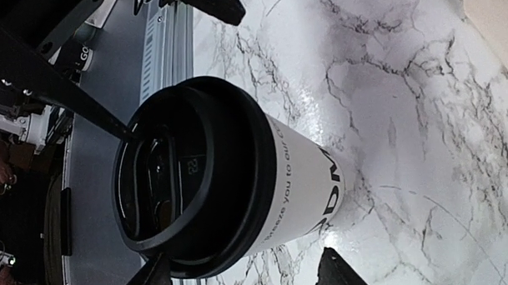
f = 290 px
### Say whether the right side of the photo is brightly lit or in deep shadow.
Brightly lit

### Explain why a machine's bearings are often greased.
Grease reduces friction and wear between the moving parts, so the bearings run smoothly and last longer.

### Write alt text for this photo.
A white takeaway cup with a black lid on a marble-patterned surface, seen from a gripper's camera.

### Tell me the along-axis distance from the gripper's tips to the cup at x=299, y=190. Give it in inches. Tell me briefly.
Measured along the approach axis, the fingertips are short of the cup at x=299, y=190 by 1.2in.

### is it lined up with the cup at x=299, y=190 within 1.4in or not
yes

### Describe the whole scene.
A white paper cup with a black lid and dark printing is seen up close beside a white marble-patterned surface with grey veins. Black gripper parts show at the edges of the view. The left side is darker, with a metal rail and some cluttered equipment.

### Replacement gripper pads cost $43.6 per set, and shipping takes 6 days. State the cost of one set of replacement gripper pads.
$43.6 per set

